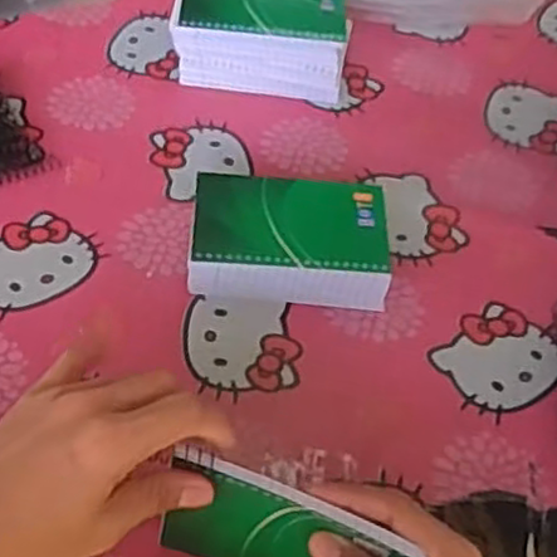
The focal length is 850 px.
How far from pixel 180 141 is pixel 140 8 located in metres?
0.18

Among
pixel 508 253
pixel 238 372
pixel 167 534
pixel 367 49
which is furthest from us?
pixel 367 49

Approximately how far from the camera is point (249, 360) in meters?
0.55

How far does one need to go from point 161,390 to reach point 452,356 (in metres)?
0.24

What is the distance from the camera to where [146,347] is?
541mm

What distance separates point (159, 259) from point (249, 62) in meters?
0.20

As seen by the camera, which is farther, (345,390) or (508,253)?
(508,253)

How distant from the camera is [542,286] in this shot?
23.96 inches

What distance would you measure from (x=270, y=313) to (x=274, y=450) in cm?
9.9

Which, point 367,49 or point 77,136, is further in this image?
point 367,49

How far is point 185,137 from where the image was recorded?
0.67 metres

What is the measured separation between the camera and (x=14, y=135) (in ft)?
2.09

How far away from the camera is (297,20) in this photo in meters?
0.68

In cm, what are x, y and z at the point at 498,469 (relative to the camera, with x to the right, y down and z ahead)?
(13.2, 11.5, 52.1)

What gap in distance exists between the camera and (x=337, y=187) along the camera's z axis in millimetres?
601

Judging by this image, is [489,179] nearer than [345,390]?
No

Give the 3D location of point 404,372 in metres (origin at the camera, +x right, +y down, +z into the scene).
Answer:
(0.081, 0.061, 0.555)

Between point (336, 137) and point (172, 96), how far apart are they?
13.8 cm

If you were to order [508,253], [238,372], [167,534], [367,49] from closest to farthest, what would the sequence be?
[167,534], [238,372], [508,253], [367,49]

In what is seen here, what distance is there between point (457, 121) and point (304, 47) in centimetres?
14.3

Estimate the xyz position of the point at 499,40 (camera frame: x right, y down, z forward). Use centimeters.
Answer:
(19.9, -21.5, 78.5)

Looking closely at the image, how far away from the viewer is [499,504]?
50.6cm

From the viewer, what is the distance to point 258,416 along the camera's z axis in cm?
52.3
